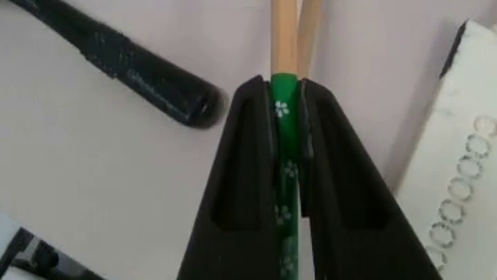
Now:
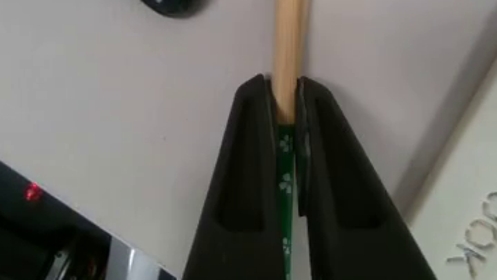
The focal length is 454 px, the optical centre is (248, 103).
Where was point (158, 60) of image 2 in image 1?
[183, 164]
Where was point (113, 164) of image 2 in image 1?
[151, 251]
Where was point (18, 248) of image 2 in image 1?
out of view
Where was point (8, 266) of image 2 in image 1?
out of view
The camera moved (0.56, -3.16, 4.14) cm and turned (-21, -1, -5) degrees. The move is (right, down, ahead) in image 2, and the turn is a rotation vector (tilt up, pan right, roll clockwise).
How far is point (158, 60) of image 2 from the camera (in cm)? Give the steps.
Match in image 1: (183, 164)
Lens distortion: small
Without the rotation = (183, 164) rotated by (21, 1, 5) degrees = (192, -10)
Disparity in y = -10 - 60 = -70 px
Pixels from centre = -10 - 103 = -113 px
Depth = (focal length * move down - pixels from centre * move ahead) / disparity = (454 * (-3.16) - (-113) * 4.14) / (-70) = (-1434.64 - (-467.82)) / (-70) = -966.82 / (-70) = 13.8 cm
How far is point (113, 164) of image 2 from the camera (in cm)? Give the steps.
Match in image 1: (151, 251)
Lens distortion: small
Without the rotation = (151, 251) rotated by (21, 1, 5) degrees = (159, 72)
Disparity in y = 72 - 164 = -92 px
Pixels from centre = 72 - 103 = -31 px
Depth = (focal length * move down - pixels from centre * move ahead) / disparity = (454 * (-3.16) - (-31) * 4.14) / (-92) = (-1434.64 - (-128.34)) / (-92) = -1306.3 / (-92) = 14.2 cm
